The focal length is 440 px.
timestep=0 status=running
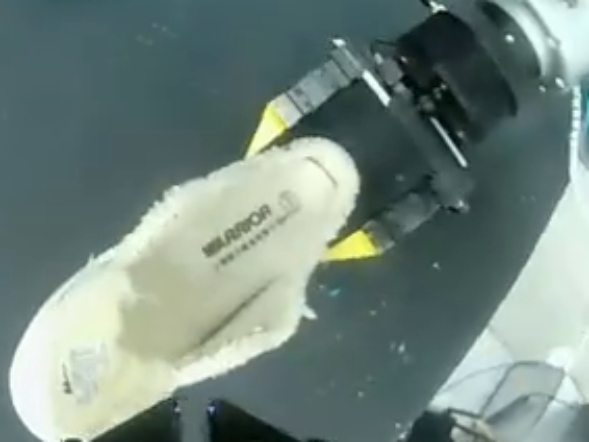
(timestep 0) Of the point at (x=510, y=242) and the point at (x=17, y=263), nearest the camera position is the point at (x=17, y=263).
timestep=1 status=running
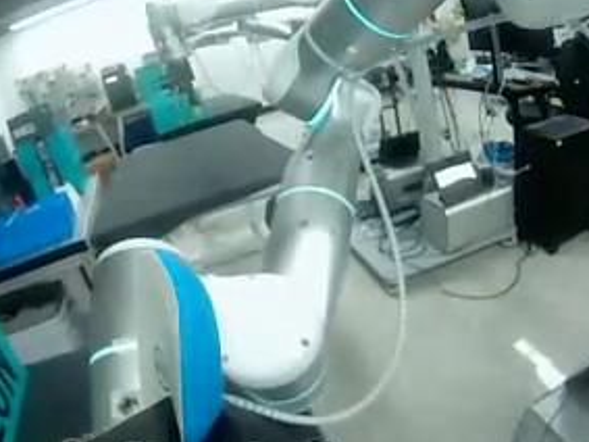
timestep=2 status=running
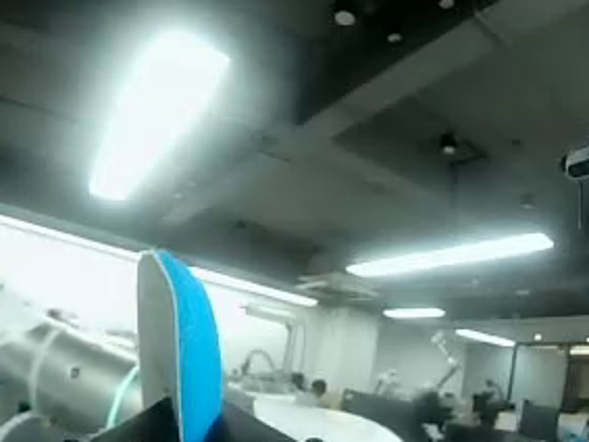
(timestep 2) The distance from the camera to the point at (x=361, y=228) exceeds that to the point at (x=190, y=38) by 354.6 centimetres.
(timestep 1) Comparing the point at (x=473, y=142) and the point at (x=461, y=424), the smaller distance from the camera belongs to the point at (x=461, y=424).
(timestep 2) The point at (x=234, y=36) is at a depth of 271.1 centimetres.
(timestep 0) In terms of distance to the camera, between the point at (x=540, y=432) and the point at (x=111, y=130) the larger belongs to the point at (x=540, y=432).
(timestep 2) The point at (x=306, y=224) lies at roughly 551.6 centimetres from the camera.
